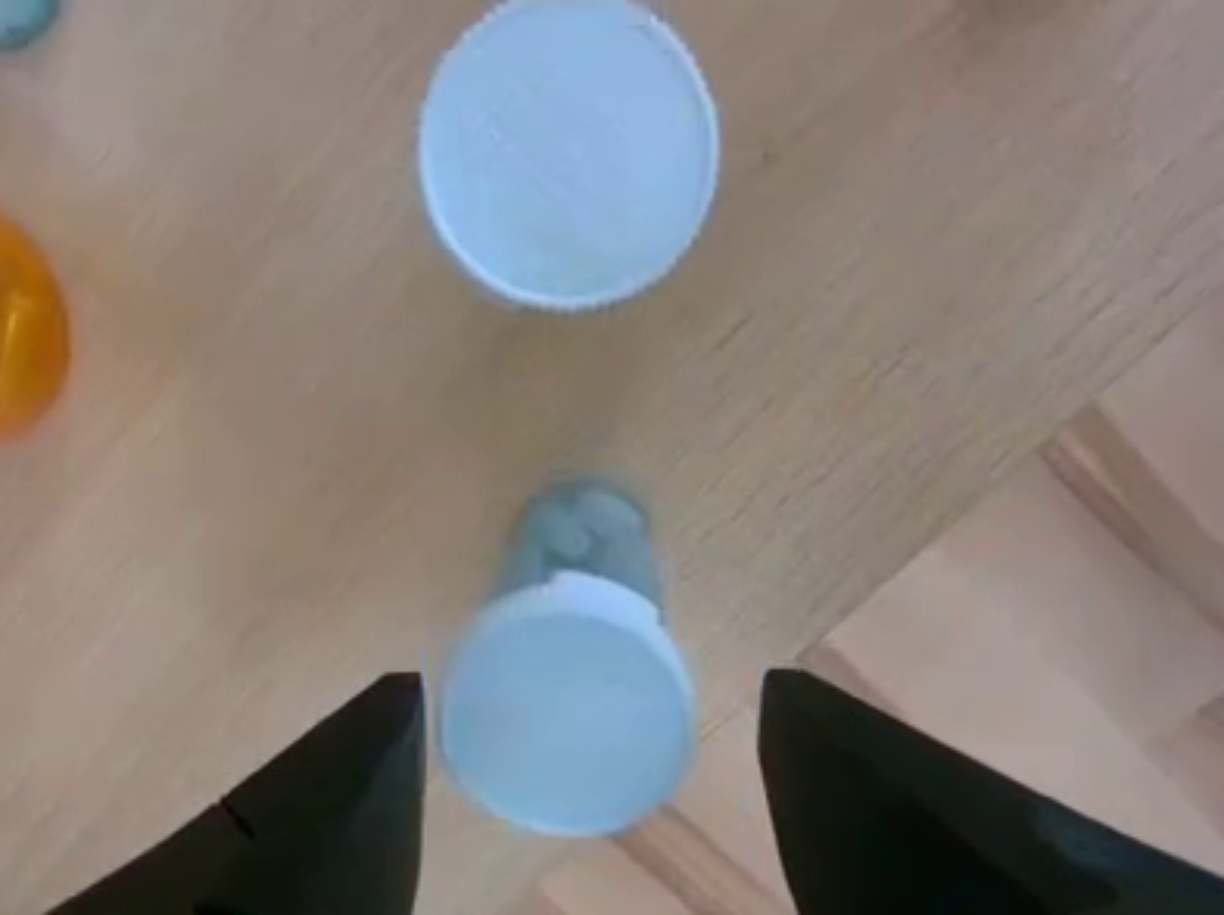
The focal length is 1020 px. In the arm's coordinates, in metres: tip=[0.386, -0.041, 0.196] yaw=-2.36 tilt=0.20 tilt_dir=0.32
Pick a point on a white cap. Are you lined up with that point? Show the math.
White cap: pixel (574, 701)
Where the gripper would land: (618, 724)
Gap right in the picture ≈ -0.005 m
Gap up in the picture ≈ 0.004 m
Picture right, in the arm's axes = (cos(yaw), sin(yaw)) = (cos(-2.36), sin(-2.36)) = (-0.710, -0.704)
Picture up, in the arm's axes = (-sin(yaw), cos(yaw)) = (0.704, -0.710)
Move = gap right · picture right + gap up · picture up = -0.005 · (-0.710, -0.704) + 0.004 · (0.704, -0.710) = (0.006, 0.001) m
Goal = tip + move = (0.386, -0.041) + (0.006, 0.001) = (0.392, -0.040) m
Distance to move = √(0.006² + 0.001²) = 0.006 m
Lined up (within 0.02 m)? 0.006 < 0.02, so yes
